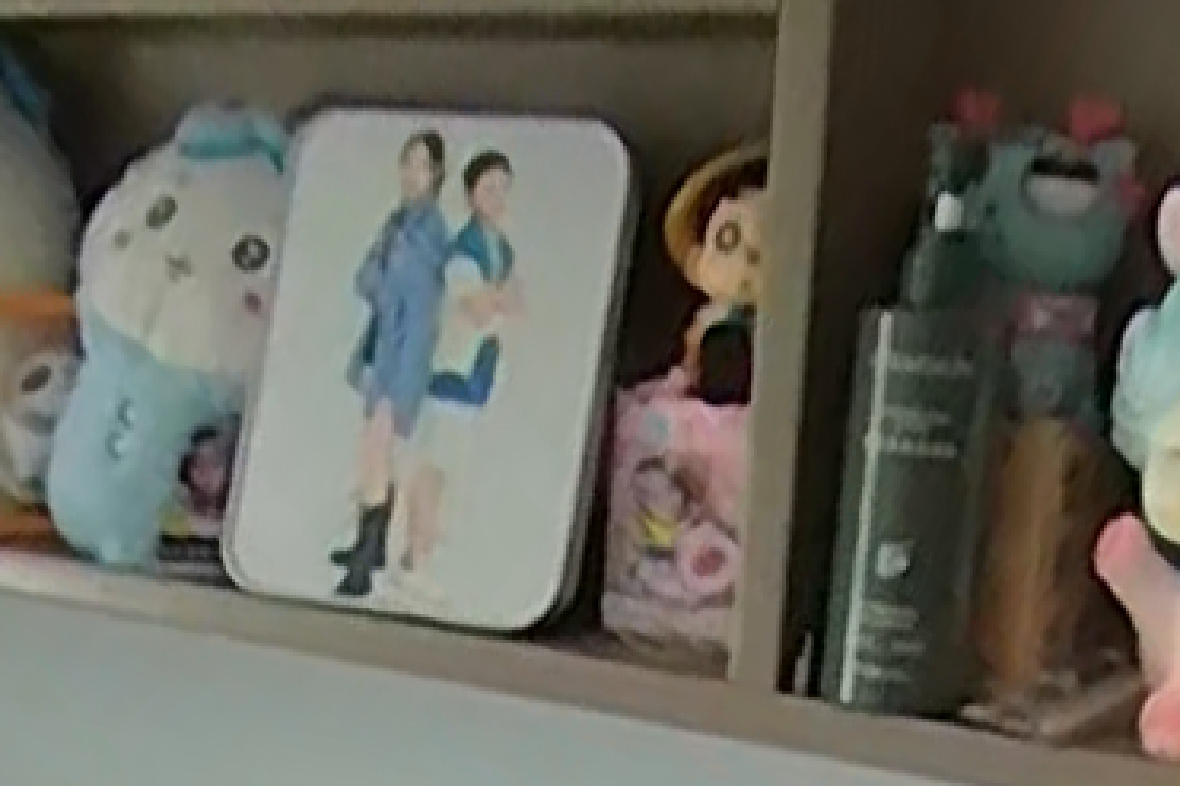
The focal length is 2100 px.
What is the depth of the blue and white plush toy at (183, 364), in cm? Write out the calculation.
Edge pixels: (201, 104), (130, 569)
True size ≈ 20.7 cm
Size in pixels = √((201 − 130)² + (569 − 104)²) = 470 px
Distance = focal length × true size / size in pixels = 2100 × 20.7 / 470 = 92.5 cm
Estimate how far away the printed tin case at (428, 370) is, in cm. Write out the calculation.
Edge pixels: (474, 114), (391, 616)
True size ≈ 20.1 cm
Size in pixels = √((474 − 391)² + (616 − 114)²) = 509 px
Distance = focal length × true size / size in pixels = 2100 × 20.1 / 509 = 82.9 cm
